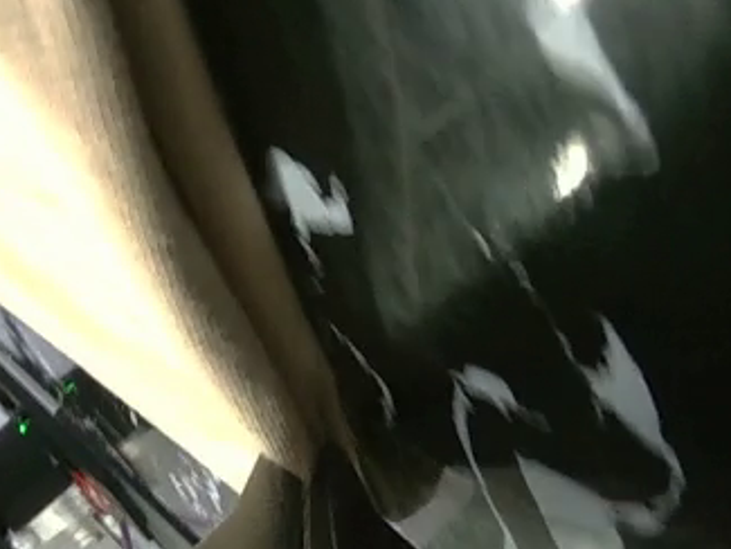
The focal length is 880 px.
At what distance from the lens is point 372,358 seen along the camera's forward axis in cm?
11.3

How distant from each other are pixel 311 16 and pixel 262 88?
0.015 meters

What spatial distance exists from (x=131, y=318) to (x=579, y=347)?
94 mm

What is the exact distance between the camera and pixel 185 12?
0.291 ft

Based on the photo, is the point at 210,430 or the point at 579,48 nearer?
the point at 579,48

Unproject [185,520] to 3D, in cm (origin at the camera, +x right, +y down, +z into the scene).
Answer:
(-8.6, 11.7, 40.8)

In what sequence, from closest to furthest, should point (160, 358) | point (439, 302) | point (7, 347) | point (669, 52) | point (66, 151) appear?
point (669, 52) < point (439, 302) < point (66, 151) < point (160, 358) < point (7, 347)

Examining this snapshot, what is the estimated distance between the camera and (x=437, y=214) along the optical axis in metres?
0.081

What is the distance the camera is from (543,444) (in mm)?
94

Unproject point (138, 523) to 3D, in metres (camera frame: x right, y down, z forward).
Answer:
(-0.151, 0.165, 0.566)

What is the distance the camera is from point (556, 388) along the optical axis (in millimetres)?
85

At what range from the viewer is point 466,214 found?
3.06 inches

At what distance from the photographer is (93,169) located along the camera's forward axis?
10.5 centimetres

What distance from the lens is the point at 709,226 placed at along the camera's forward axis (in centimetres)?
5.8

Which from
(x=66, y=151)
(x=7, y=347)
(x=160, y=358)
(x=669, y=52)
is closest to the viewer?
(x=669, y=52)

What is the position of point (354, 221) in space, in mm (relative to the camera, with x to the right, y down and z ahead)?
(-1, -5, 93)

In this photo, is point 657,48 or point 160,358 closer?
point 657,48

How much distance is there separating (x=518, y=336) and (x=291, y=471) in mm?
51

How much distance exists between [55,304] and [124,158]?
10.0cm

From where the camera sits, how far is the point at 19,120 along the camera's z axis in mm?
127

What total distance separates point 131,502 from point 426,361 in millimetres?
481

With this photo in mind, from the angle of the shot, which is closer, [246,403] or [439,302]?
[439,302]

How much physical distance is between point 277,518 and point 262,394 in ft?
0.063
